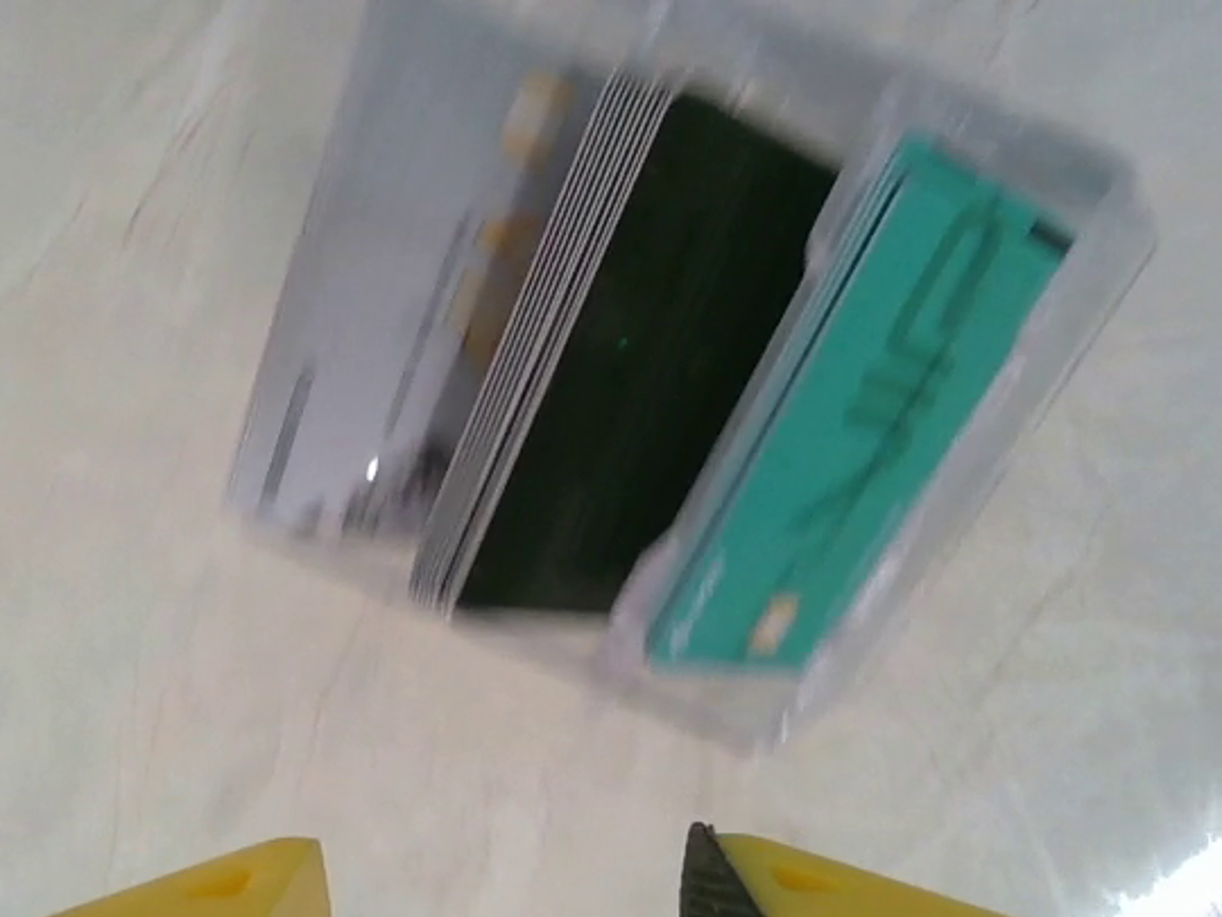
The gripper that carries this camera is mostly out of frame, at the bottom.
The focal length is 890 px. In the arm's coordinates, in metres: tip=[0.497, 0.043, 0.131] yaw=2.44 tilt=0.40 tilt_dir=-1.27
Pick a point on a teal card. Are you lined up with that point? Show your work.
Teal card: pixel (904, 338)
Going straight down, the gripper lands at: (635, 662)
Error right in the image: about 0.038 m
Error up in the image: about 0.053 m
Image right, in the arm's axes = (cos(yaw), sin(yaw)) = (cos(2.44), sin(2.44)) = (-0.764, 0.645)
Image up, in the arm's axes = (-sin(yaw), cos(yaw)) = (-0.645, -0.764)
Move = error right * image right + error up * image up = 0.038 * (-0.764, 0.645) + 0.053 * (-0.645, -0.764) = (-0.063, -0.016) m
Target = tip + move = (0.497, 0.043) + (-0.063, -0.016) = (0.434, 0.027) m
Length of the move = sqrt((-0.063)^2 + (-0.016)^2) = 0.065 m
Lined up (within 0.02 m)? 0.065 >= 0.02, so no
